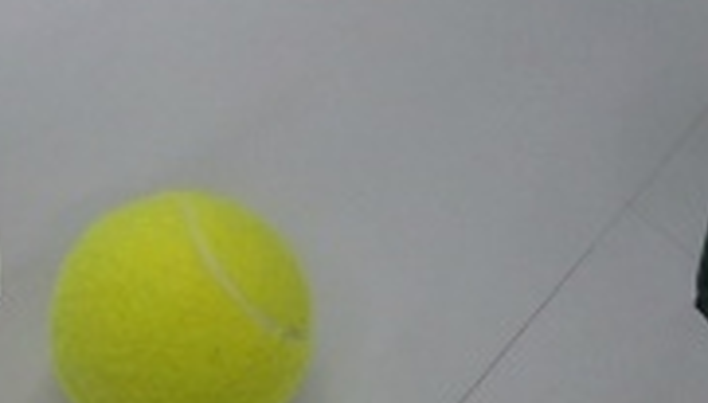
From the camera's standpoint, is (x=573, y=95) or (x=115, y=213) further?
(x=573, y=95)

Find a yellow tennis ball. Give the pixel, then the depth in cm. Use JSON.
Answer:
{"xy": [181, 326], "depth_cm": 18.4}

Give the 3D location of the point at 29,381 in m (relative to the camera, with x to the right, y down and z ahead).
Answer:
(-0.090, 0.050, 0.229)

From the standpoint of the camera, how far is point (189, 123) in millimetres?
286

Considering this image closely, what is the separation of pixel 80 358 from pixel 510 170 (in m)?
0.173

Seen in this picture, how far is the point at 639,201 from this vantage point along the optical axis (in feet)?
1.027

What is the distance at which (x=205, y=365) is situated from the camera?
7.30 inches

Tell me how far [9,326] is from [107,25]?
4.67 inches

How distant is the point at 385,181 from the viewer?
0.957 feet

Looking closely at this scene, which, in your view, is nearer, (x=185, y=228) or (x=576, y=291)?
(x=185, y=228)

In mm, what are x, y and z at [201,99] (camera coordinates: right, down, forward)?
(-53, -35, 293)

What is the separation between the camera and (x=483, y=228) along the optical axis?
0.955ft

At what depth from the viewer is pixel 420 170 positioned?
0.977 ft

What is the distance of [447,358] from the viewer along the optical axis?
0.861 feet

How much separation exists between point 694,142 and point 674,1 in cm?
7.5

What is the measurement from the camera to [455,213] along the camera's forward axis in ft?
0.958

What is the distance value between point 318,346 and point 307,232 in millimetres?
39

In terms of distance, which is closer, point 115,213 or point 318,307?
point 115,213
